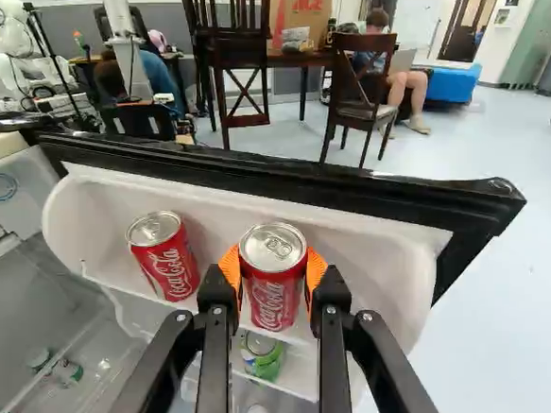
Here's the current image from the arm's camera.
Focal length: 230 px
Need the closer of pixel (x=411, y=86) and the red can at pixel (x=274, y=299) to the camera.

the red can at pixel (x=274, y=299)

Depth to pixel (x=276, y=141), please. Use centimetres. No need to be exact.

243 centimetres

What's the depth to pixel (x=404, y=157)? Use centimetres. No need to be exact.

215 centimetres

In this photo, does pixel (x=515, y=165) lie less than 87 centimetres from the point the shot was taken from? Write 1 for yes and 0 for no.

0

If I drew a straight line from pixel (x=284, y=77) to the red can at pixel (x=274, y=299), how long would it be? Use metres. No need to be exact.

4.00 metres

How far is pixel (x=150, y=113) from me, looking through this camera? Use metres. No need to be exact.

1.20 metres

